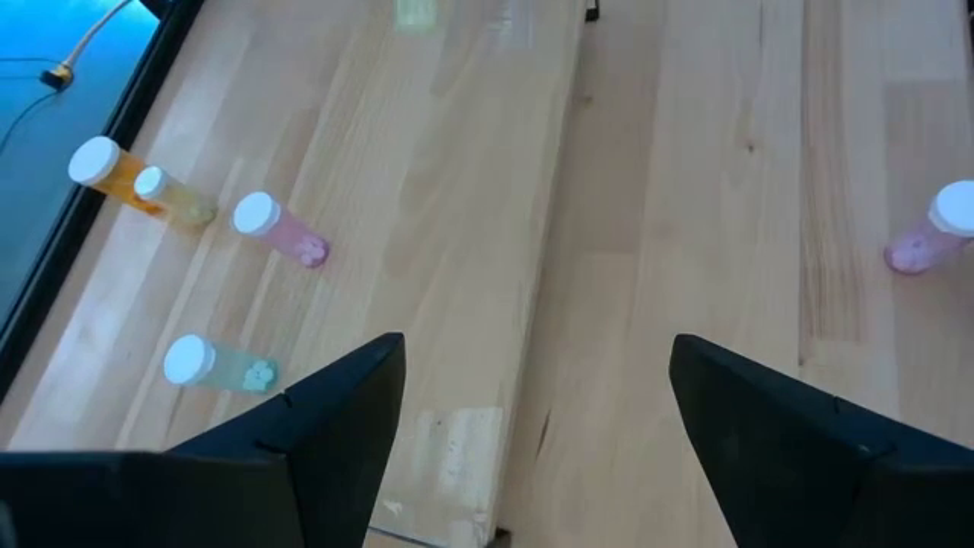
Input: What's the offset between my fingertips and the small white-capped bottle seen at (207, 364), per axis of my own frame?
Output: left: 16.3 cm / down: 7.8 cm / forward: 13.4 cm
Input: Determine the axial distance between the fingertips and the pink bottle seen at (265, 221).
Output: 18.2 cm
